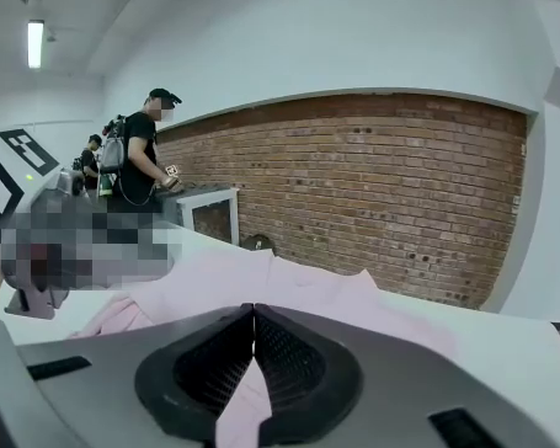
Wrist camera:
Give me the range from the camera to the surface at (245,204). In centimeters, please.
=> Around 160.5 cm.
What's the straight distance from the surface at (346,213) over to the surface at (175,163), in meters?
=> Straight line: 1.903 m.
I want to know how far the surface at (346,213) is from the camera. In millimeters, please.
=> The surface at (346,213) sits about 1254 mm away.
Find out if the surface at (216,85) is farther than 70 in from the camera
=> No
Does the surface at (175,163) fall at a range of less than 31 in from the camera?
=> No
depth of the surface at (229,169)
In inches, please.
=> The depth is 62.0 in.
